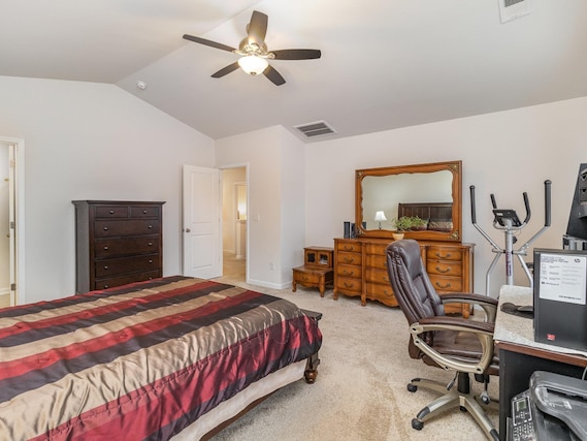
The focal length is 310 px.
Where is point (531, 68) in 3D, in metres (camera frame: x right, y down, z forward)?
(2.29, -1.46, 3.03)

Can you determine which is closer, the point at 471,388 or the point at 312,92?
the point at 471,388

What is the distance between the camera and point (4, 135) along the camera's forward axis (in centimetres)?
350

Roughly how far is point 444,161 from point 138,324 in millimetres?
4021

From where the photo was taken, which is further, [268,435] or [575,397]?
[268,435]

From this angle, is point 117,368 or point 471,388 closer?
point 117,368

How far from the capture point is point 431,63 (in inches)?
123

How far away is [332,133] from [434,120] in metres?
1.47

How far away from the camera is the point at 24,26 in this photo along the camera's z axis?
8.28 ft

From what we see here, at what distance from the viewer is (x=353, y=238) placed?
4673 millimetres

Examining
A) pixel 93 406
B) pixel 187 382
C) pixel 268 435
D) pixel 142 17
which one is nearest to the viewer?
pixel 93 406

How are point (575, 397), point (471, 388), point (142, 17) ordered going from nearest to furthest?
point (575, 397) → point (471, 388) → point (142, 17)

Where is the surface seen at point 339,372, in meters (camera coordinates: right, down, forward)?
(0.36, 1.19, 2.44)

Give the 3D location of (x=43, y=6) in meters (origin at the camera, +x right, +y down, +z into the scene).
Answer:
(-1.93, -1.65, 2.33)

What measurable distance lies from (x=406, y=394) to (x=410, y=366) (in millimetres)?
412

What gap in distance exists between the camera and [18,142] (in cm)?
357

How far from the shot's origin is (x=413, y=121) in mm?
4272

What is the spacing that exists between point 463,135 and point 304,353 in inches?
139

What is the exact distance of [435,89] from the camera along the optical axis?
352 centimetres

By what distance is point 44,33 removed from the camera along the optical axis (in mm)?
2686

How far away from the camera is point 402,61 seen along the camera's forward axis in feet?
10.4

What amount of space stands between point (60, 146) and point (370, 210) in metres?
4.33

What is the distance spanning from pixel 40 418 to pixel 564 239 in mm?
2429
